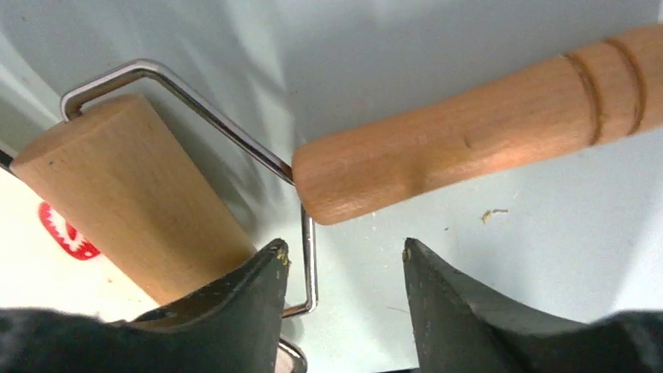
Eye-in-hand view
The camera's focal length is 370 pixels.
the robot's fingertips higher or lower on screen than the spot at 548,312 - higher
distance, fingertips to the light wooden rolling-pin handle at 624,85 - 10.3 cm
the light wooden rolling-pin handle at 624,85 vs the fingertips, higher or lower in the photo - higher
